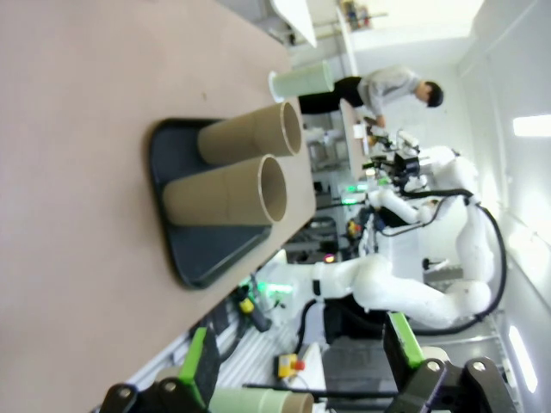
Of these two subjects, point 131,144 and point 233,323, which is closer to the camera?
point 131,144

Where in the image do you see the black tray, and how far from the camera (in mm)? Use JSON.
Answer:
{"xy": [207, 258], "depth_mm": 503}

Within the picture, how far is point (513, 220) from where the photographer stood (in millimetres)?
3196

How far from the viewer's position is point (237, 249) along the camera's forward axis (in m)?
0.591

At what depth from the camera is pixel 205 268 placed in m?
0.495

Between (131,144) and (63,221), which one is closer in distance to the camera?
(63,221)

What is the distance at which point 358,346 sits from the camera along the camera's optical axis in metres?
3.938

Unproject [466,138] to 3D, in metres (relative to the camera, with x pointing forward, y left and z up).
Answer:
(4.304, -3.054, 1.166)

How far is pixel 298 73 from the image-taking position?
2.611 feet

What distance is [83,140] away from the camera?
0.302 m

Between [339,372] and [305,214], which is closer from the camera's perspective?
[305,214]

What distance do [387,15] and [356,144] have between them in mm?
2460

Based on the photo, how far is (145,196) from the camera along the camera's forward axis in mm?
392

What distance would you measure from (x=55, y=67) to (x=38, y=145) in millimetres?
94

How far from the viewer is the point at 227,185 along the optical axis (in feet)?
1.190

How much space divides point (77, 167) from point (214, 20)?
0.462 m

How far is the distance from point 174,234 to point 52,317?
8.60 inches

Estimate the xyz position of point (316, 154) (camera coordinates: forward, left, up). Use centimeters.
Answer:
(280.6, -36.9, 51.9)
